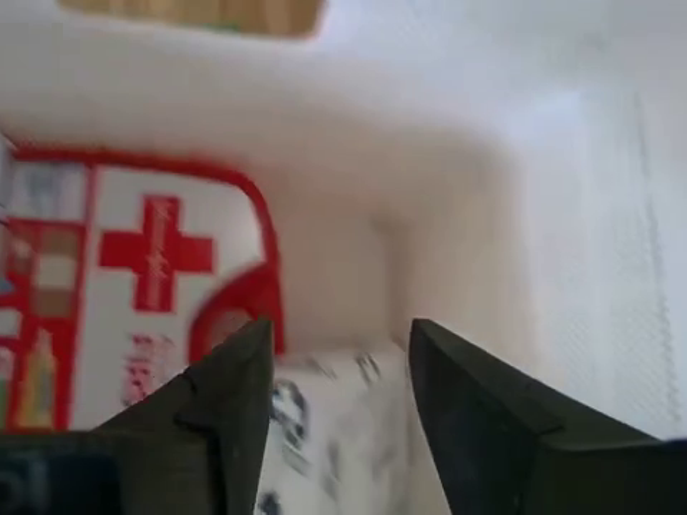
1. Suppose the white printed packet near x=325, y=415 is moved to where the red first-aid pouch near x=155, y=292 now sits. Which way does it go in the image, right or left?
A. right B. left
B. left
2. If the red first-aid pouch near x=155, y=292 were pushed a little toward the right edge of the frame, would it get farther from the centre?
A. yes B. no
B. no
